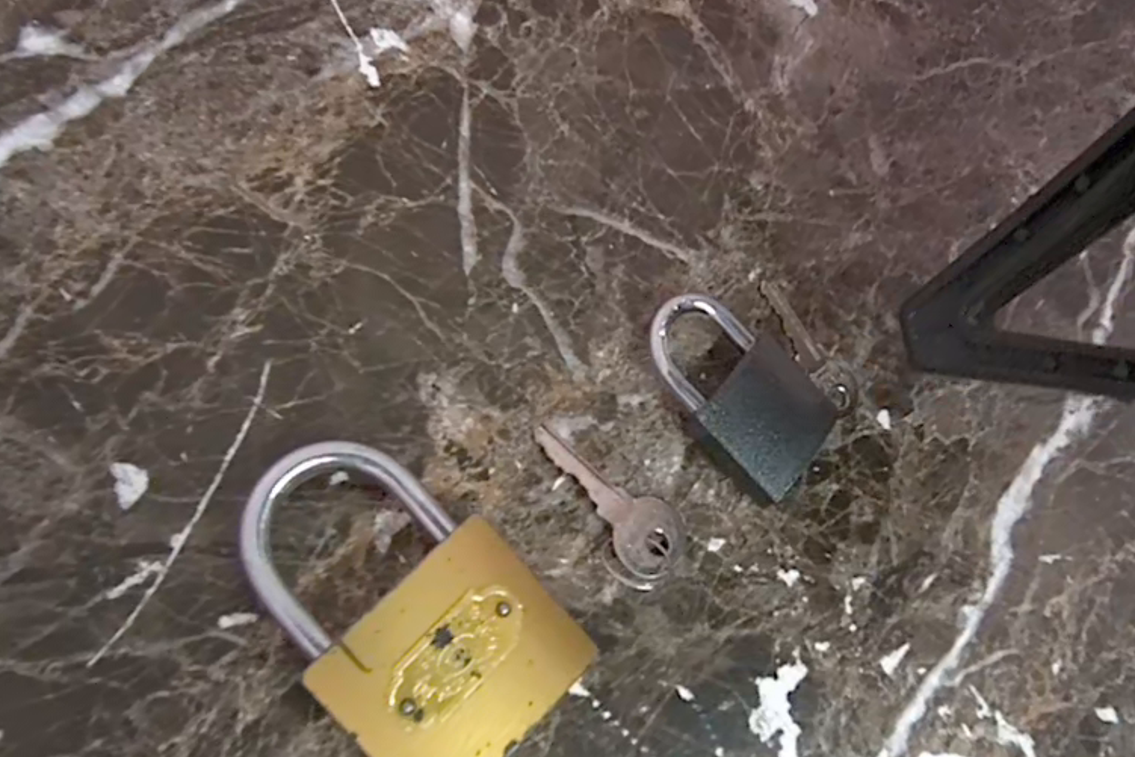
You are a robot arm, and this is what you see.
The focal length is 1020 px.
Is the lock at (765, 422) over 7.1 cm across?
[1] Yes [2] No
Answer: 2
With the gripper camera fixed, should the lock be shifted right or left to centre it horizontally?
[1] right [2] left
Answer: 2
